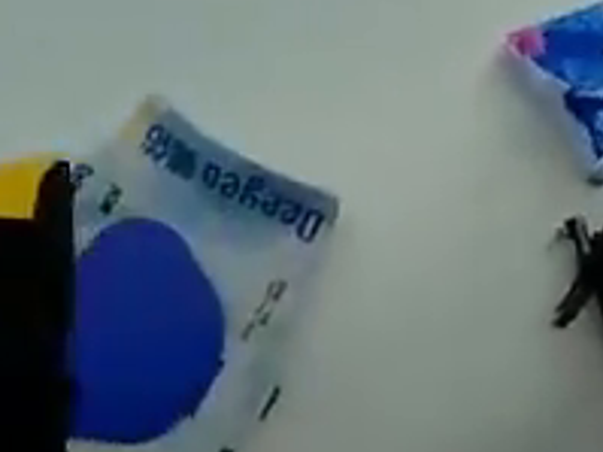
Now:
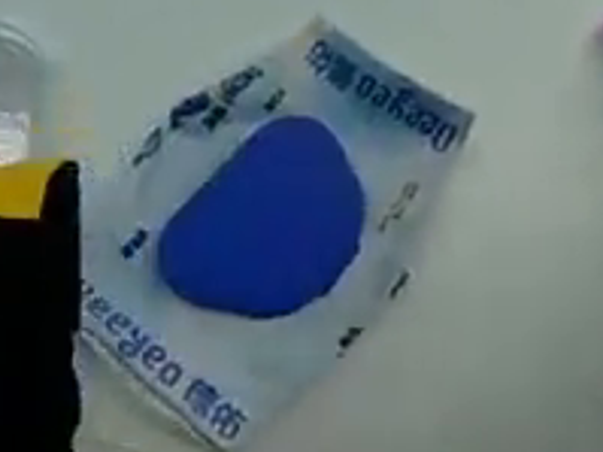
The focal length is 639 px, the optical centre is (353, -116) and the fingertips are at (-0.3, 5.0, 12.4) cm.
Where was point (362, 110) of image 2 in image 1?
[211, 201]
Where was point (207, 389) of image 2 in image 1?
out of view
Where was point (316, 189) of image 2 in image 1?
[167, 298]
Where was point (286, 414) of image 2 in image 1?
out of view
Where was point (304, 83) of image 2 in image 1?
[141, 177]
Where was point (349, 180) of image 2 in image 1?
[203, 286]
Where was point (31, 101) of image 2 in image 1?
out of view
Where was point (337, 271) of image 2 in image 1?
[202, 388]
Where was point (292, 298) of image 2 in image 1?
[157, 421]
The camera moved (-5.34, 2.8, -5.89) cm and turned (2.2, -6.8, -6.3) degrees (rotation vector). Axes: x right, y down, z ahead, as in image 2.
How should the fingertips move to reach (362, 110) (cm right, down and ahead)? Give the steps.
Match in image 1: (211, 201)
Lens distortion: too large to triangulate
Depth ≈ 31.5 cm
Right of the camera ≈ 0.4 cm
Down from the camera ≈ 11.6 cm
From the fingertips = (right, down, depth) - fingertips = (0.4, 11.6, 31.5) - (-0.3, 5.0, 12.4) = (0.7, 6.6, 19.1) cm
Would closing now pinch that exact spot? no
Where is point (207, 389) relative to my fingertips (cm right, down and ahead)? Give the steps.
Match in image 1: out of view, so can't triangulate
Depth ≈ 18.8 cm
Right of the camera ≈ -5.7 cm
Down from the camera ≈ 19.8 cm
From the fingertips = (right, down, depth) - fingertips = (-5.7, 19.8, 18.8) - (-0.3, 5.0, 12.4) = (-5.4, 14.8, 6.4) cm
Would closing now pinch that exact spot? no
